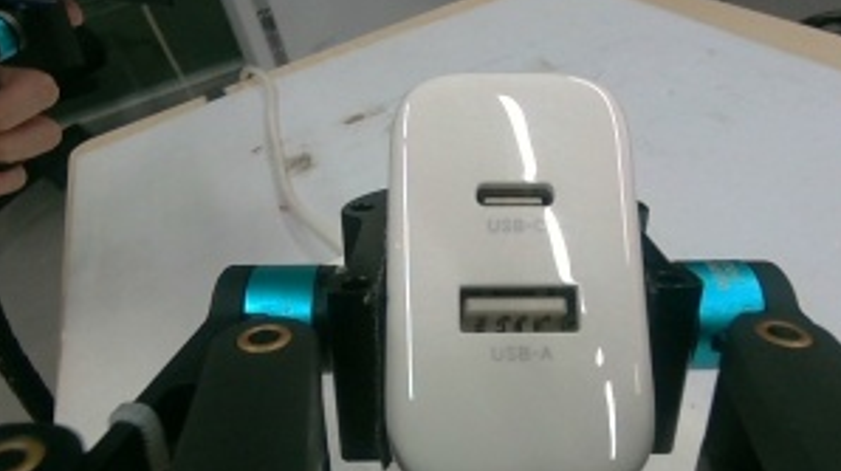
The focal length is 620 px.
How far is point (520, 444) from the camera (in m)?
0.081
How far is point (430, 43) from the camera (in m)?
0.566
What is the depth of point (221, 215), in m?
0.415
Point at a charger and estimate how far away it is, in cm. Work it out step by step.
Location: (523, 306)
Endpoints: (388, 287), (642, 287)
Size in pixels = 642 − 388 = 254 px
Actual size ≈ 3.5 cm
Depth = focal length × actual size ÷ size in pixels = 620 × 3.5 ÷ 254 = 8.5 cm
